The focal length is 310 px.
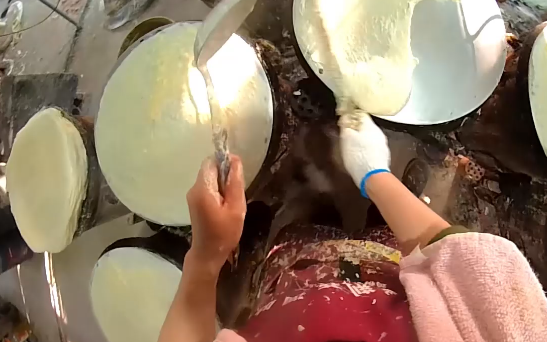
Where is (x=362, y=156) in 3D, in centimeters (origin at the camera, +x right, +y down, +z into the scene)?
(12.3, -2.3, 42.2)

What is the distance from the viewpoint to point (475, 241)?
0.252m

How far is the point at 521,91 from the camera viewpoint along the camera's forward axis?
450 millimetres

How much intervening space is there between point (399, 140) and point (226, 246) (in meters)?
1.059

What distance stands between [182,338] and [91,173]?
55.1cm

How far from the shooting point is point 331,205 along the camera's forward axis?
4.095ft

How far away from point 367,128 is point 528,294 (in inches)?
12.88

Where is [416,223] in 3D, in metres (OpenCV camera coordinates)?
(0.182, 0.062, 0.361)

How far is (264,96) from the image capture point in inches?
20.17

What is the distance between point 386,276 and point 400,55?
35.2 centimetres

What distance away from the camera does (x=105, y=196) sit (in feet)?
2.535

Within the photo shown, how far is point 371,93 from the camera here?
0.468m

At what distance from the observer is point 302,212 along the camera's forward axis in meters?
1.306

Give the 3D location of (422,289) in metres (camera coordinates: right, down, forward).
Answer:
(0.139, 0.107, 0.251)

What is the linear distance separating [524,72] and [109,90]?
0.819 metres

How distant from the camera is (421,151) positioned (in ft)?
3.974

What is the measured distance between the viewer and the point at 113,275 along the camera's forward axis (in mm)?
626
